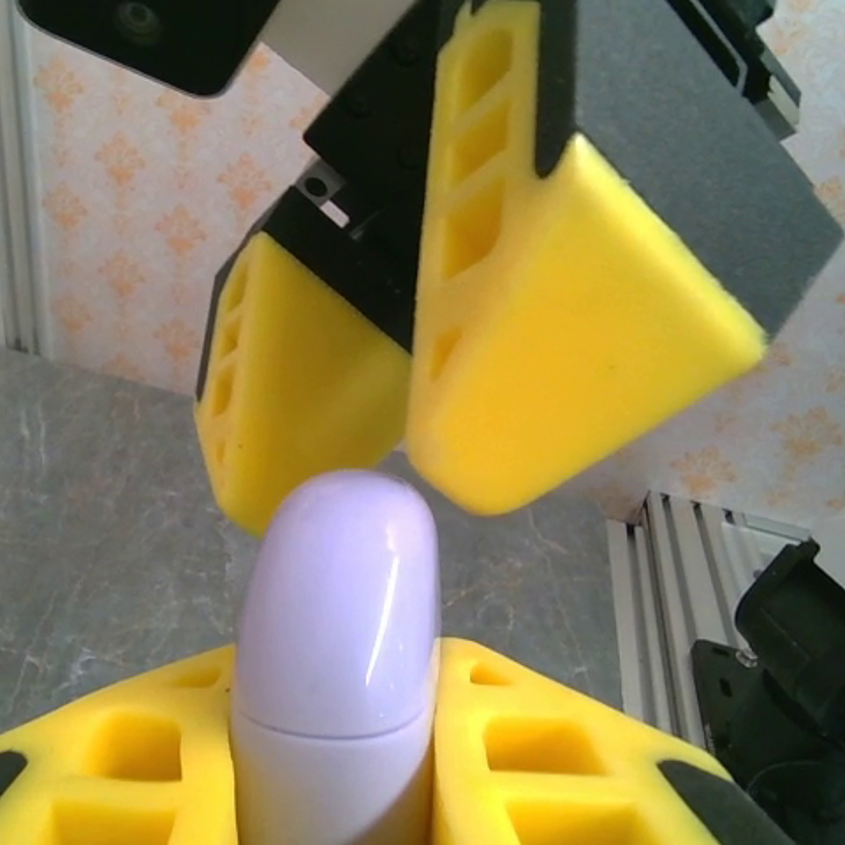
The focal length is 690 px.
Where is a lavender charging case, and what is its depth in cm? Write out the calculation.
Location: (338, 599)
Endpoints: (236, 658), (435, 658)
Span in pixels = 435 - 236 = 199 px
Real span ≈ 1.9 cm
Depth = focal length × real span / span in pixels = 690 × 1.9 / 199 = 6.6 cm
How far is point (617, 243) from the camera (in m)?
0.07
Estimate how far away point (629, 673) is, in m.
0.48
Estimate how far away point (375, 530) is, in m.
0.07
